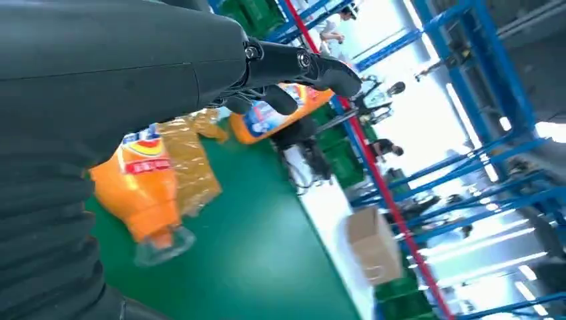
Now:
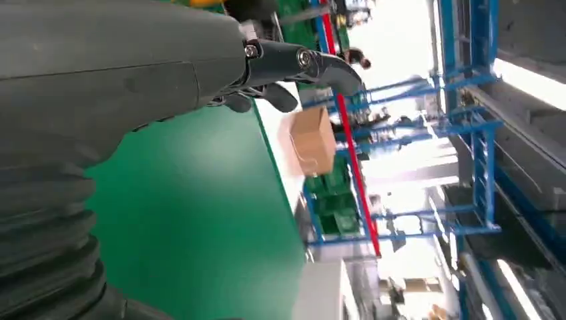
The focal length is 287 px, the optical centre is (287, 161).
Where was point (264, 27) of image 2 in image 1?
[305, 145]
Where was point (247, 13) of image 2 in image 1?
[290, 138]
